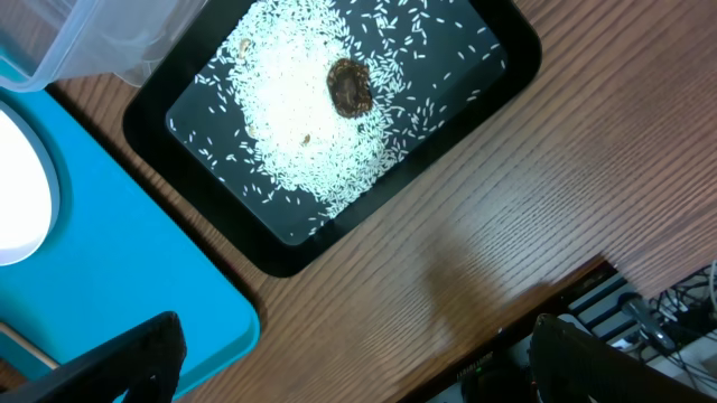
Measured against the claw, the grain-strewn black tray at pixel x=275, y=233 lies left.
The distance from the fingertips to the white bowl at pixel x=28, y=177 is 0.401 meters.
